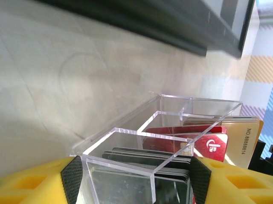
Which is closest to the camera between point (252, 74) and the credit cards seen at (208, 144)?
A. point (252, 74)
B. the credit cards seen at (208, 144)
B
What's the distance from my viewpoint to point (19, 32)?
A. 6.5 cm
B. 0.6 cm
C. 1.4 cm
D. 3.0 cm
A
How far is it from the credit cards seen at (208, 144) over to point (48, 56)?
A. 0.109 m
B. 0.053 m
A
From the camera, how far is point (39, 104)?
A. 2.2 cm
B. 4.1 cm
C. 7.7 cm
C
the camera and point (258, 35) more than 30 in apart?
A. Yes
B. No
B
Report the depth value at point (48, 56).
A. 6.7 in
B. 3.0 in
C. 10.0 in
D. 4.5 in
B
